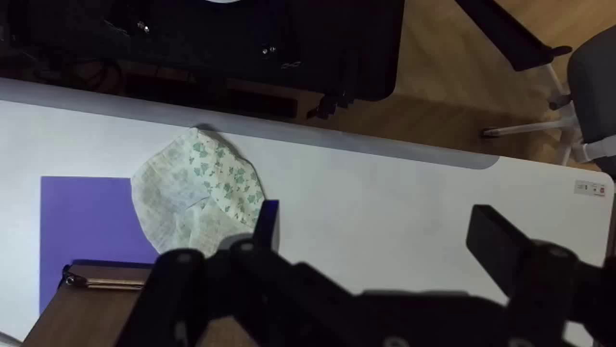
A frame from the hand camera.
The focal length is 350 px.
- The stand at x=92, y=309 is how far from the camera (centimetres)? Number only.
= 49.3
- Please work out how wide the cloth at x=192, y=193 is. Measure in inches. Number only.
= 7.9
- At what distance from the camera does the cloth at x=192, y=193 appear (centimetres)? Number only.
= 58.4
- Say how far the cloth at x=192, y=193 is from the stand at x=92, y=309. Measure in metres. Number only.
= 0.213
